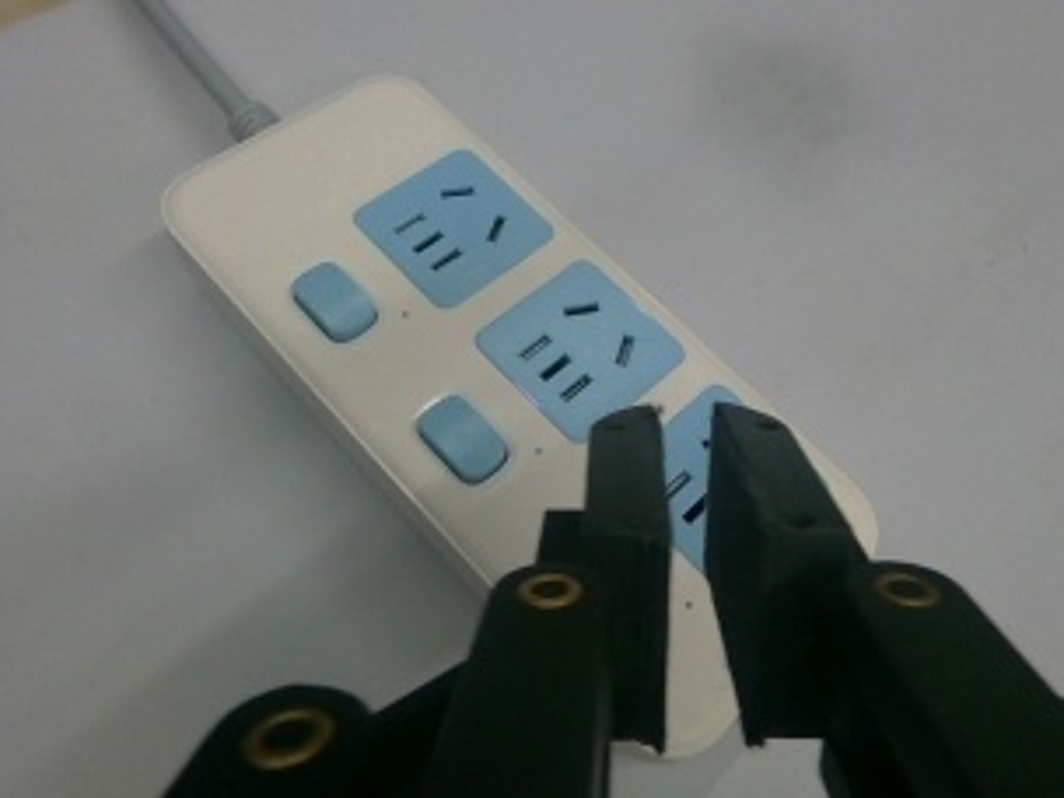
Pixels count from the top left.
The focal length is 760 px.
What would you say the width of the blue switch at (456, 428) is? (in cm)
1.2 centimetres
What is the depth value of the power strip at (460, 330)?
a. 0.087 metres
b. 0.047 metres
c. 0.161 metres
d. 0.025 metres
c
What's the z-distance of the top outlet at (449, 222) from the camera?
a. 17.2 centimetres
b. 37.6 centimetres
a
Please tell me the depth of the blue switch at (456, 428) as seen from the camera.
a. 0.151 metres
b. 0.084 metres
a
